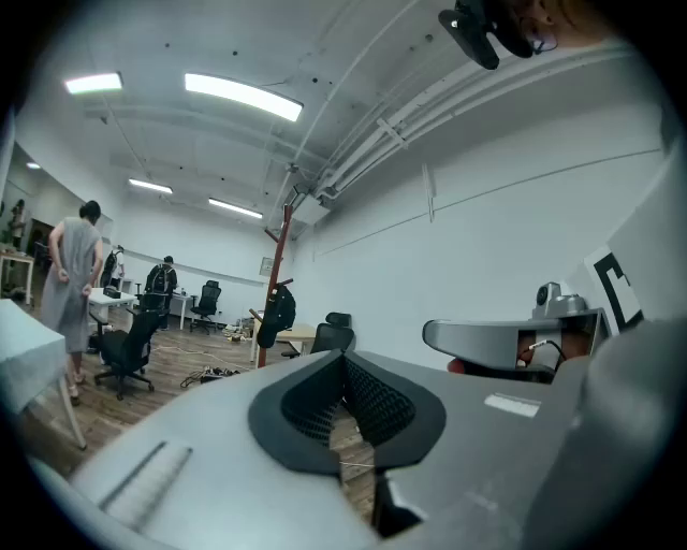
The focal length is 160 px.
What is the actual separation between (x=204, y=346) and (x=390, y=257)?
3631 mm

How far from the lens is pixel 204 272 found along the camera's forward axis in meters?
3.589

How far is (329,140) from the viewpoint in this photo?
2084 mm

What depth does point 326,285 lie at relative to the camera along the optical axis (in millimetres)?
2858

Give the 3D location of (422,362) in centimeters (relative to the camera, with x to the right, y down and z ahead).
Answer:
(64.5, 74.1, 116.3)

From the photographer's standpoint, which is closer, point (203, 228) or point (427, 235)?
point (427, 235)

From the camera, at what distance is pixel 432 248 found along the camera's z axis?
1.354m

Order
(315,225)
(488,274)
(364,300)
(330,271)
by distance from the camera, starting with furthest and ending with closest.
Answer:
(315,225)
(330,271)
(364,300)
(488,274)

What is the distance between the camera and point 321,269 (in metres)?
3.193

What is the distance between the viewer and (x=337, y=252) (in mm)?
2798

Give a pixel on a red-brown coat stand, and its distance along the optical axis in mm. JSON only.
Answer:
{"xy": [273, 283], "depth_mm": 710}

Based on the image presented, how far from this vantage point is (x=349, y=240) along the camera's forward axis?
257.3cm

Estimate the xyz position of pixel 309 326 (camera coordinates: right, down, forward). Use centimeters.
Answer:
(-65.5, 100.8, 295.0)

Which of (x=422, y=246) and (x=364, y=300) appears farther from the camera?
(x=364, y=300)

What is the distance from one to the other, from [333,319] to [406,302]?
96.7cm

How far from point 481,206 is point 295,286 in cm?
425.1

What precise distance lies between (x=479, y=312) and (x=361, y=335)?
128.2 centimetres

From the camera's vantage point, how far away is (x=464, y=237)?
3.632 feet
